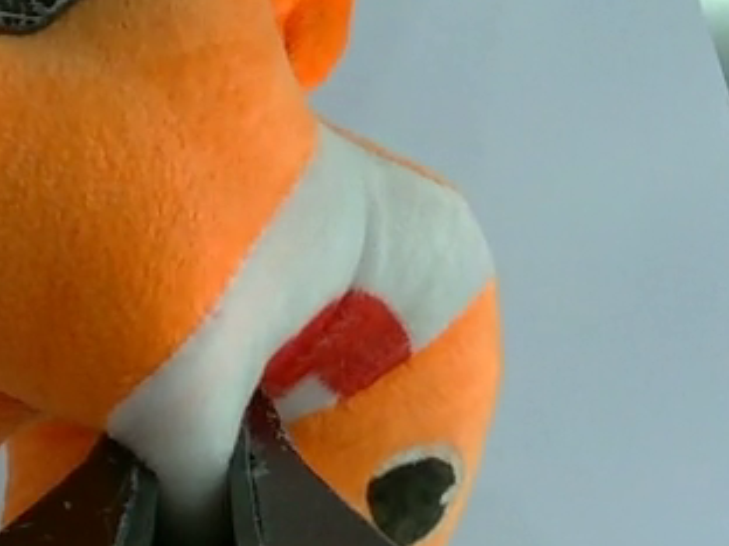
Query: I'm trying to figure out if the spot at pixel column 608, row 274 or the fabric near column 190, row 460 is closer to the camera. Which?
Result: the fabric near column 190, row 460
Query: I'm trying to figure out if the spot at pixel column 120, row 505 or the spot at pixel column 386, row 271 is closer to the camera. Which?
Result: the spot at pixel column 120, row 505
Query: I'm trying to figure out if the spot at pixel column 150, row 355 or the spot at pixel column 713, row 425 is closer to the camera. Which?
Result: the spot at pixel column 150, row 355
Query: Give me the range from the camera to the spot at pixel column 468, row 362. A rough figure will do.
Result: 6 inches
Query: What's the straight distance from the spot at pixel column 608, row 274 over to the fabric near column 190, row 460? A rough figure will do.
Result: 27 inches
